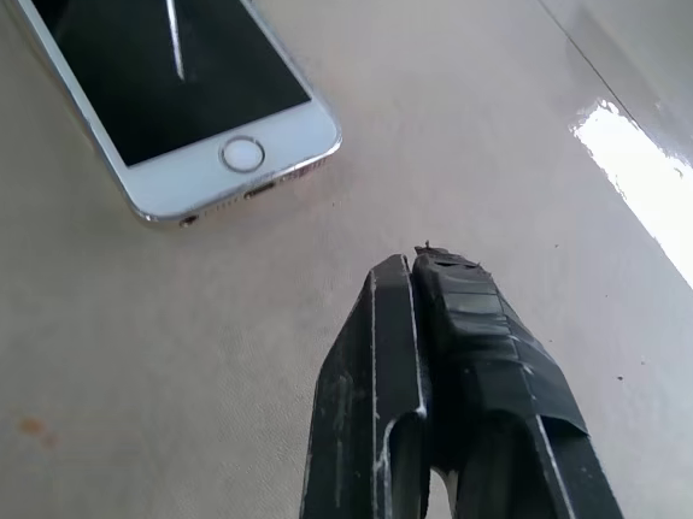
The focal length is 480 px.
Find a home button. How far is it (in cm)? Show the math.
Pixel: (241, 154)
Edges: (221, 154), (264, 154)
Span in the image = 264 − 221 = 43 px
Physical span ≈ 1.1 cm
Depth = focal length × physical span / span in the image = 480 × 1.1 / 43 = 12.3 cm
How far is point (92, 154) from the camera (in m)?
0.123
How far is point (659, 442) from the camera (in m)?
0.142
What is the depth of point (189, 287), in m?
0.120
